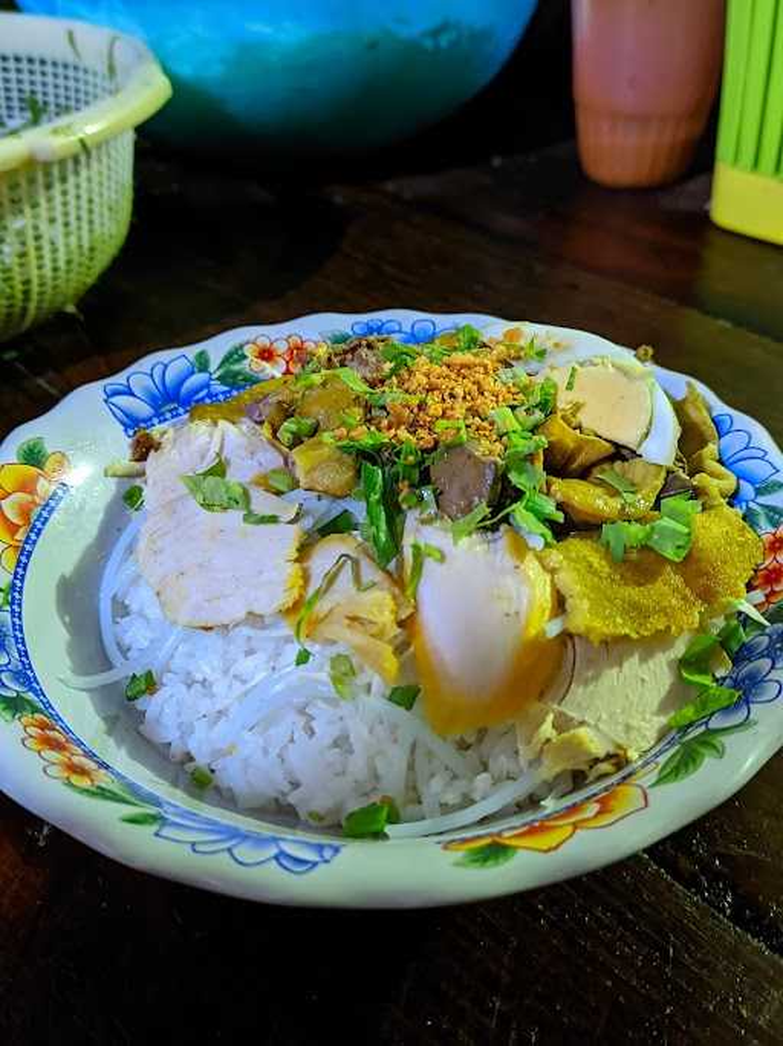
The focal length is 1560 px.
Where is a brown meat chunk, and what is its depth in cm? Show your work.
Location: (464, 480)
Opposite edges: (445, 514), (477, 453)
Apparent size = sqrt((477 - 445)**2 + (514 - 453)**2) = 69 px
True size ~ 2.1 cm
Depth = focal length * true size / apparent size = 1560 * 2.1 / 69 = 47.5 cm
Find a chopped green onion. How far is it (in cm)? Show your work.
Location: (380, 514)
Opposite edges: (370, 462), (387, 565)
Apparent size = sqrt((387 - 370)**2 + (565 - 462)**2) = 104 px
True size ~ 3.2 cm
Depth = focal length * true size / apparent size = 1560 * 3.2 / 104 = 48.0 cm
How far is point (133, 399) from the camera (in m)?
0.597
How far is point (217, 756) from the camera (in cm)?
48.8
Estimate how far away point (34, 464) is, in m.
0.558
